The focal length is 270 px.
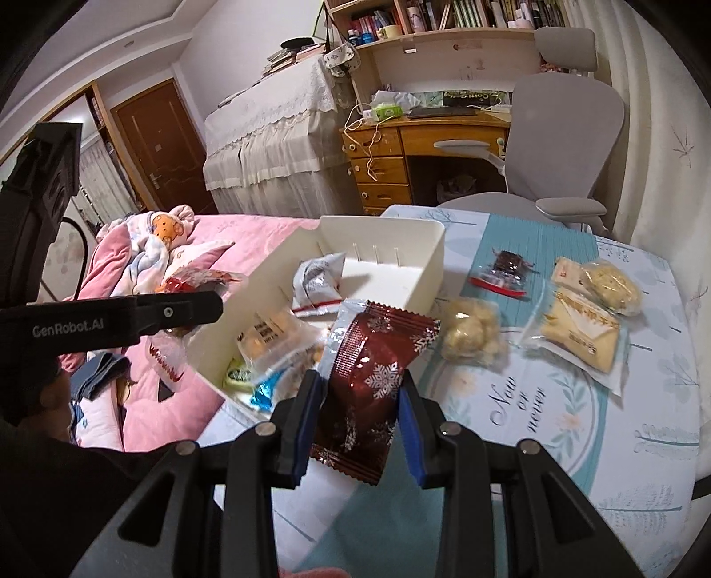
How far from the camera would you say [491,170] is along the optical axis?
1315 millimetres

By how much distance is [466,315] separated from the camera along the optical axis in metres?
0.290

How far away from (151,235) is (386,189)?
1.191 metres

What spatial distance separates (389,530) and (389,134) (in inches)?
52.56

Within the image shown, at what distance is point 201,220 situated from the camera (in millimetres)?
1371

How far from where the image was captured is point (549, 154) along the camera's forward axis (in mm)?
574

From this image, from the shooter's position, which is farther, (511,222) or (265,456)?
(511,222)

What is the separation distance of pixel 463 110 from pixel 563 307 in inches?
46.48

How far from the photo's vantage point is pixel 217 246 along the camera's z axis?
947 mm

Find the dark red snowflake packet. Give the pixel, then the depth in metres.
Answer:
(373, 374), 0.111 metres

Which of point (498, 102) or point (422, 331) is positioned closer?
point (422, 331)

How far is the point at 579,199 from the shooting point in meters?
0.410

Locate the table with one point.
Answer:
(645, 445)

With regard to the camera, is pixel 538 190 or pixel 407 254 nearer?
pixel 407 254

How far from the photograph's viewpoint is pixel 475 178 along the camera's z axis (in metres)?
1.413

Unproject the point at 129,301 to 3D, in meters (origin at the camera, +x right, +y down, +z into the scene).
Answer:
(-0.088, -0.002, 0.078)

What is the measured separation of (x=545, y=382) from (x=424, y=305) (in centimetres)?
17.0

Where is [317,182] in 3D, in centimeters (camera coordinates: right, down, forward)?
(-21.7, -68.4, 139.0)

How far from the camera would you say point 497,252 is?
0.391m
